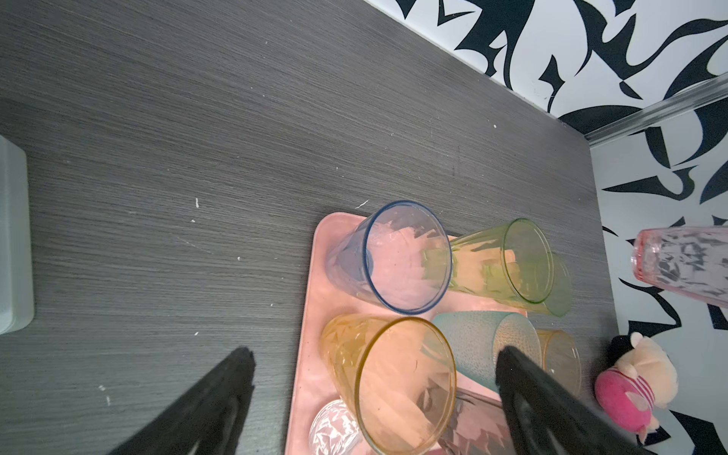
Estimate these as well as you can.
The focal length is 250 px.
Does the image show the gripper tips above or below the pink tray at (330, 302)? below
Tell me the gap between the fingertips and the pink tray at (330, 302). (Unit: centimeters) 21.8 centimeters
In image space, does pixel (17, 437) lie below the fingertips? yes
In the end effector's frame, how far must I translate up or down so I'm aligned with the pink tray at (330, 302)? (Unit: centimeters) down: 13.1 centimeters
